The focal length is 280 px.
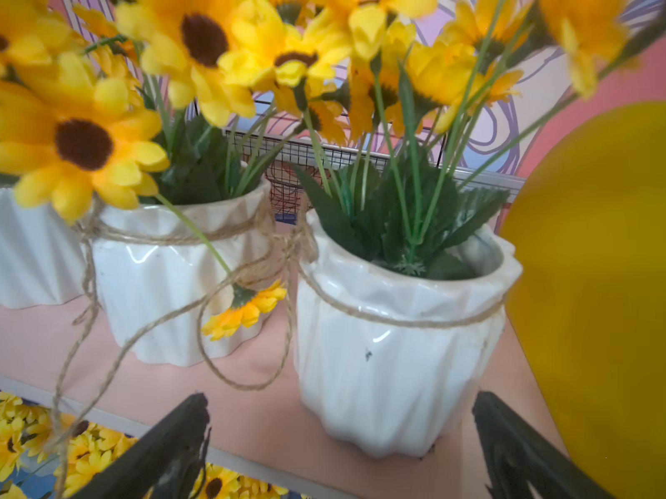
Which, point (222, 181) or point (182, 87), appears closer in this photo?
point (182, 87)

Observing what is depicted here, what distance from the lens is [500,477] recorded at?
0.076 m

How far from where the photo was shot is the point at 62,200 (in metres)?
0.072

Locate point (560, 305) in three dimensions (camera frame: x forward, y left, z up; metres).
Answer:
(0.148, -0.125, -0.029)

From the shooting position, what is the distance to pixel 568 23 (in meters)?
0.064

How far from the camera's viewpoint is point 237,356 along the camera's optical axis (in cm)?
15.2

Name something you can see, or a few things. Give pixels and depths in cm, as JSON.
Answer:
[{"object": "yellow side panel", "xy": [649, 280], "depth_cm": 10.2}]

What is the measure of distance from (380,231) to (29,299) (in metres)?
0.207

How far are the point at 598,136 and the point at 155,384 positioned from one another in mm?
254

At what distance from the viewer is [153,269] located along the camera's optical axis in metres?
0.119

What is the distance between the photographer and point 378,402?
100 millimetres

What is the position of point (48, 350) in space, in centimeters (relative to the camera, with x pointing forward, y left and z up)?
(14.9, 14.5, -4.9)

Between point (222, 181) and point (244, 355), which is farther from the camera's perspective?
point (244, 355)

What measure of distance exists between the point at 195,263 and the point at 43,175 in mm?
56

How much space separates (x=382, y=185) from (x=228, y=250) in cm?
7.4

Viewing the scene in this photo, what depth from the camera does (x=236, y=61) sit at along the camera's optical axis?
0.076 meters

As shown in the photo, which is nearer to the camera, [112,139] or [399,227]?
[112,139]

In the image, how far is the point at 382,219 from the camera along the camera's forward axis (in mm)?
98
